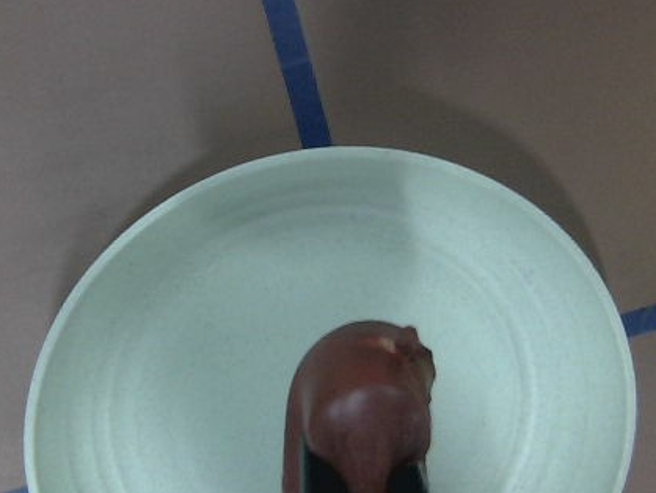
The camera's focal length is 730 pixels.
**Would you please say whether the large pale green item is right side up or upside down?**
It is right side up.

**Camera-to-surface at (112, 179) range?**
About 23.1 cm

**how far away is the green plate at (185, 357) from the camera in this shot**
About 24.7 cm

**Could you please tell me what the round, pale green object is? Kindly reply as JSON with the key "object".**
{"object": "plate"}

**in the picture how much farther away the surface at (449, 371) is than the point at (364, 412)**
About 11.9 cm

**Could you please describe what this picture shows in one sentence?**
A glossy reddish-brown object is seen at the robot's gripper over a pale green plate, which rests on a brownish surface marked with strips of blue tape.

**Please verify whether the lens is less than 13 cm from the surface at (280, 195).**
No

